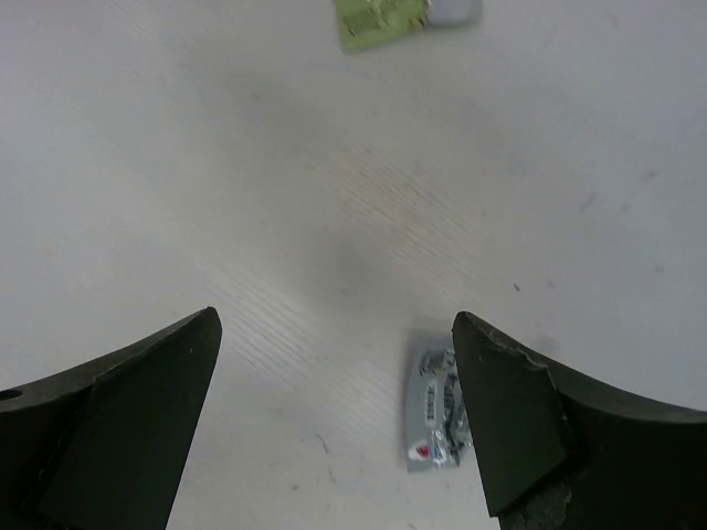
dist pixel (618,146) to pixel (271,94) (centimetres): 21.8
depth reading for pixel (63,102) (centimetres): 26.7
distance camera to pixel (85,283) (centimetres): 27.7
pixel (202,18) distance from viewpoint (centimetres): 26.2
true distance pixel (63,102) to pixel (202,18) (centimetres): 10.2
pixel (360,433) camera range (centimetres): 28.4
